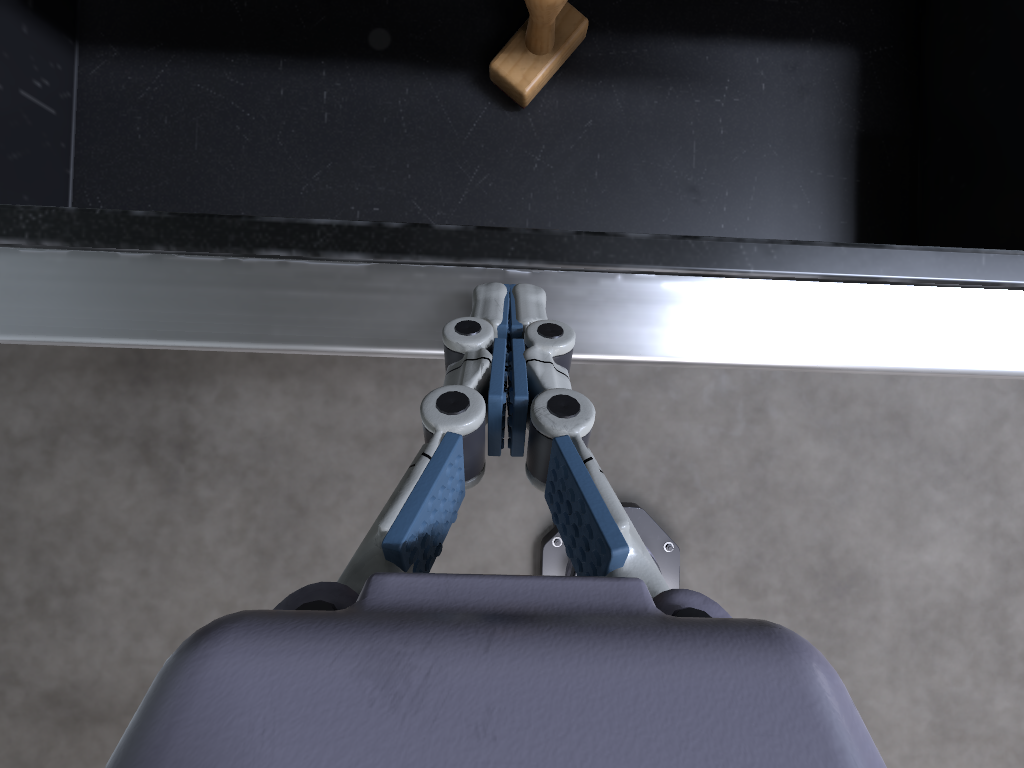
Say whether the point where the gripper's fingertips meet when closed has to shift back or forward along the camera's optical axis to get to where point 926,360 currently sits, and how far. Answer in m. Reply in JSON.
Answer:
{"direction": "forward", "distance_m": 0.025}

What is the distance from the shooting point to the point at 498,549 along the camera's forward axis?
109.5cm

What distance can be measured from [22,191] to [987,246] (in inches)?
21.27

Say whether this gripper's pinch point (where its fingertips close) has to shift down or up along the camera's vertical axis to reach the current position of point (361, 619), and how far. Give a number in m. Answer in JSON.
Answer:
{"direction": "down", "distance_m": 0.043}

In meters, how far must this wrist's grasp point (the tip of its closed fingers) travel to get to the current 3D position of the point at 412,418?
0.992

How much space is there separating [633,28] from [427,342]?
0.265 m

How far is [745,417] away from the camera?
1.120 metres

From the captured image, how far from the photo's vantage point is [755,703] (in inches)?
1.65

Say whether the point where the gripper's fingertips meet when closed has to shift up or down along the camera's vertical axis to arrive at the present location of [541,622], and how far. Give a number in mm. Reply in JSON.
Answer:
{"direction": "down", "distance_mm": 44}

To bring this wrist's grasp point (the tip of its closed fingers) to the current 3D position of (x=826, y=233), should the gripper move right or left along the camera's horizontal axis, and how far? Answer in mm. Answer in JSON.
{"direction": "right", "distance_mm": 207}

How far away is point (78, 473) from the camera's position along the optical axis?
3.483 ft

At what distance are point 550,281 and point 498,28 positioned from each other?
21.7cm

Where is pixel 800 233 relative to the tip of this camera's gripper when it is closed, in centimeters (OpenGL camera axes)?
(18.9, 8.2, -13.2)

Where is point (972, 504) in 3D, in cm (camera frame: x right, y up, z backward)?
(126.0, -33.0, -113.8)

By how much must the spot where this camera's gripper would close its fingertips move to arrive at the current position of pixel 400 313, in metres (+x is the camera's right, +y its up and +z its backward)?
(-0.041, 0.011, -0.018)

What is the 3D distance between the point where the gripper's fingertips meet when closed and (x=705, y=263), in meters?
0.084

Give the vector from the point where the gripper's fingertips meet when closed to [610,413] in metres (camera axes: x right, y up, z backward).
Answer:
(0.264, -0.095, -0.969)

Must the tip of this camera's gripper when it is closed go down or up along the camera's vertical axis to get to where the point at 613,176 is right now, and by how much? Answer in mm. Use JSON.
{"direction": "up", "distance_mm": 117}

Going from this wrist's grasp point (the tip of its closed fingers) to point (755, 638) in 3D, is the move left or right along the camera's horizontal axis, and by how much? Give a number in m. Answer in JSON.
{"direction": "right", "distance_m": 0.029}

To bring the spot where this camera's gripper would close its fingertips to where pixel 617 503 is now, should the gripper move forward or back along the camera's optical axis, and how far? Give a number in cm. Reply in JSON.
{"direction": "back", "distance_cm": 6.2}
